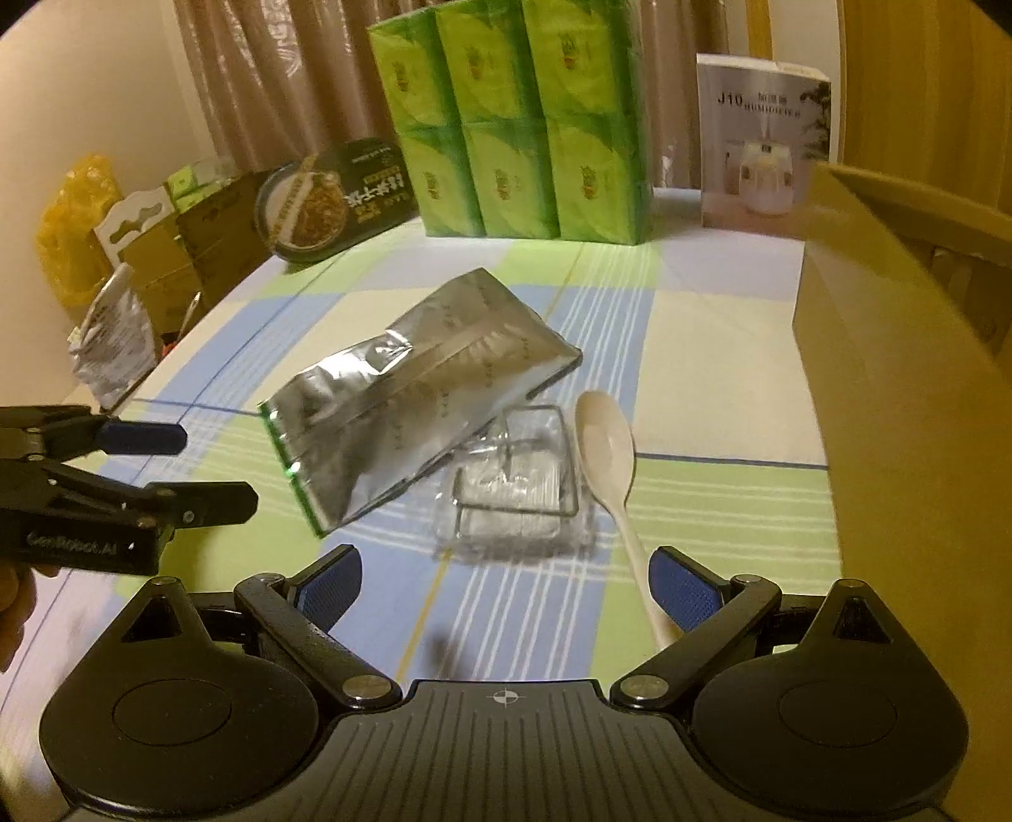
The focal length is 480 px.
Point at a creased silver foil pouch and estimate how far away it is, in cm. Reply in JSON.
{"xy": [360, 423], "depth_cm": 23.9}
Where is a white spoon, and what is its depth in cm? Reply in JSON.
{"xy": [606, 449], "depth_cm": 24.6}
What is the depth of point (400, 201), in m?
0.539
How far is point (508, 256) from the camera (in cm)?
43.3
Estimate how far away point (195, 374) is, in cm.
39.4
